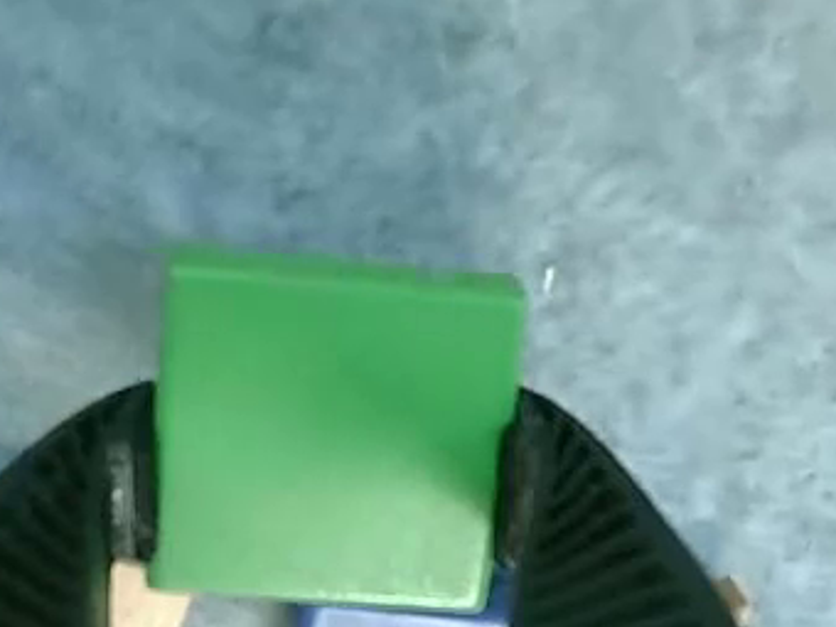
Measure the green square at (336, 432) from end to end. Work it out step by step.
True size ≈ 3.4 cm
Endpoints: (155, 416), (497, 447)
Size in pixels = sqrt((497 - 155)^2 + (447 - 416)^2) = 343 px
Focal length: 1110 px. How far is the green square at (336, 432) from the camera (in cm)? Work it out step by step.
Depth = focal length * true size / size in pixels = 1110 * 3.4 / 343 = 11.0 cm
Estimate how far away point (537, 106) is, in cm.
13.3
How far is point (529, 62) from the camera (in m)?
0.131
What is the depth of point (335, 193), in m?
0.133
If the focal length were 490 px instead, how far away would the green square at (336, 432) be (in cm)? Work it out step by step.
Depth = focal length * true size / size in pixels = 490 * 3.4 / 343 = 4.9 cm
